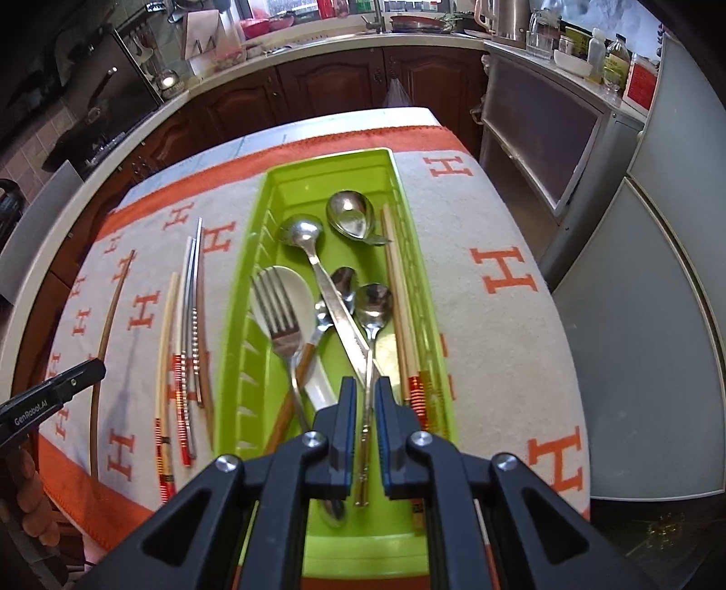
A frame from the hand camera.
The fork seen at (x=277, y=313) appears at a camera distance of 17.0 centimetres.
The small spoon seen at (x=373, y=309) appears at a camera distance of 18.0 centimetres.
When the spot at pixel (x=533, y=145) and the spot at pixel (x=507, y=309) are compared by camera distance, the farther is the spot at pixel (x=533, y=145).
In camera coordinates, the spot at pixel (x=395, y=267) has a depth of 19.5 centimetres.
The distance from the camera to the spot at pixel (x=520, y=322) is 17.6 centimetres.
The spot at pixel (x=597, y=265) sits 42.3 centimetres from the camera.
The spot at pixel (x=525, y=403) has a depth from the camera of 14.8 centimetres.
